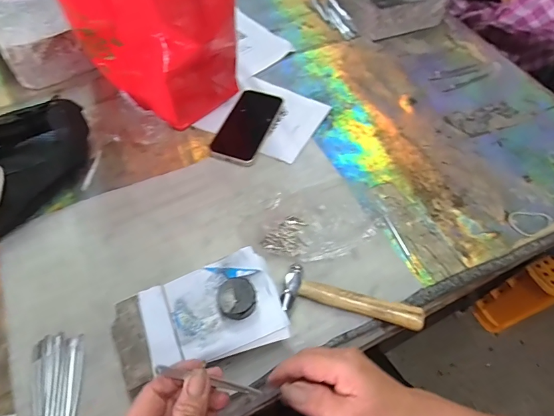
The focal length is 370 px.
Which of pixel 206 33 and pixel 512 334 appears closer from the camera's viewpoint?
pixel 206 33

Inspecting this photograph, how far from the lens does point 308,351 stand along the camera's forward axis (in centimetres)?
30.8

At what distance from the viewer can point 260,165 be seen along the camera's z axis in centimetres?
53.4

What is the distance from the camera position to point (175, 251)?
467 mm

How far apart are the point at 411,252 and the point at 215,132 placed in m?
0.329

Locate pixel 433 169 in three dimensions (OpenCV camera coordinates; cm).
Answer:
(22.7, -5.6, 54.4)

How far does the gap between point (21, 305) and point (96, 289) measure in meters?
0.077

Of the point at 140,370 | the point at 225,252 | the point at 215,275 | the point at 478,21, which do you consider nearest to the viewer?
the point at 140,370

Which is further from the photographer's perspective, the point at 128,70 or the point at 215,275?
the point at 128,70

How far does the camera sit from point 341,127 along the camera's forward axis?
58.4cm

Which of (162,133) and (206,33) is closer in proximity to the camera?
(206,33)

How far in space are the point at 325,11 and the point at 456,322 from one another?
78.3 centimetres

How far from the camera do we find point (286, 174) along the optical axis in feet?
1.727

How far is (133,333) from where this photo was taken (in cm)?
37.2

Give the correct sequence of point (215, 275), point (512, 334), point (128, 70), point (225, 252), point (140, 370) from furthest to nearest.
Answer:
point (512, 334), point (128, 70), point (225, 252), point (215, 275), point (140, 370)

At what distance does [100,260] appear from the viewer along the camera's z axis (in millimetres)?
458

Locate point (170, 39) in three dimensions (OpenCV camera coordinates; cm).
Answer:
(-13.3, -21.0, 46.9)

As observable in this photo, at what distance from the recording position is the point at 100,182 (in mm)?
517

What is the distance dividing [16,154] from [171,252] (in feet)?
0.913

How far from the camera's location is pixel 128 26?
458 mm

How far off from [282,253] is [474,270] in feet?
0.758

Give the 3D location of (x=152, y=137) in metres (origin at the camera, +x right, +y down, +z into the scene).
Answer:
(-0.184, -0.103, 0.551)

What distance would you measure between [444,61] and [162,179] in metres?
0.540
